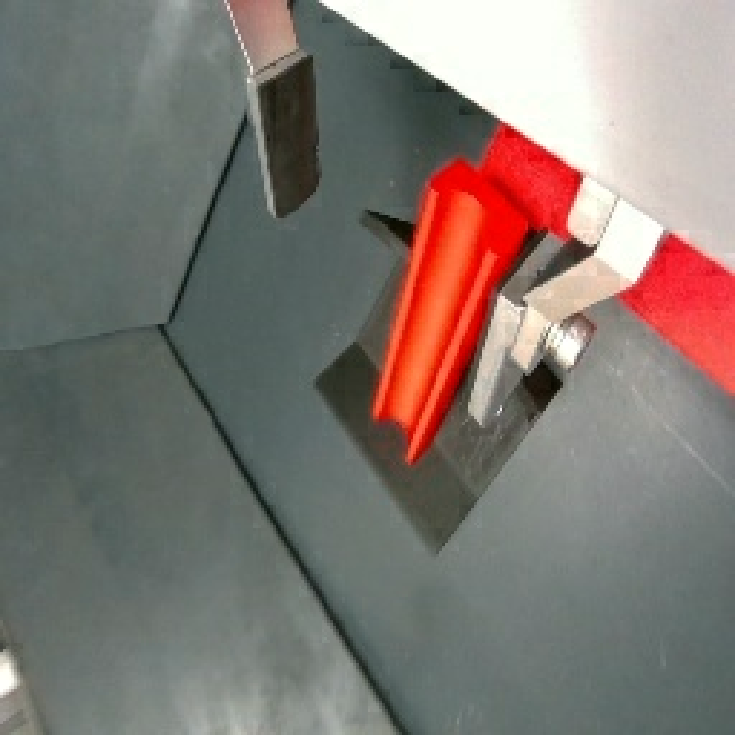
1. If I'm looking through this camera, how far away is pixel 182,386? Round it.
43 centimetres
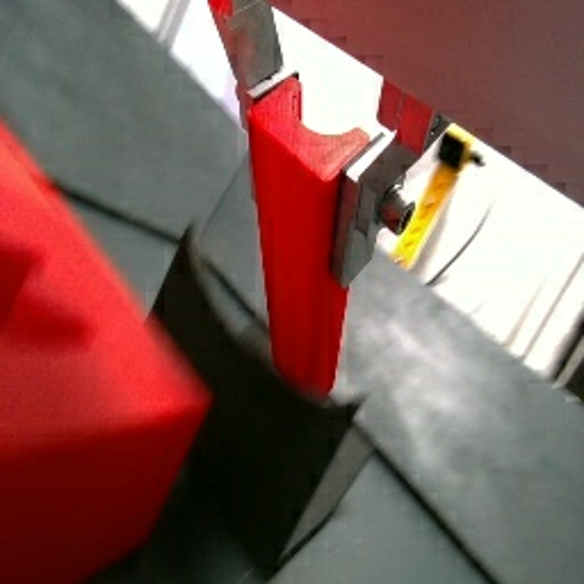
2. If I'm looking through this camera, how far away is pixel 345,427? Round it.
14 centimetres
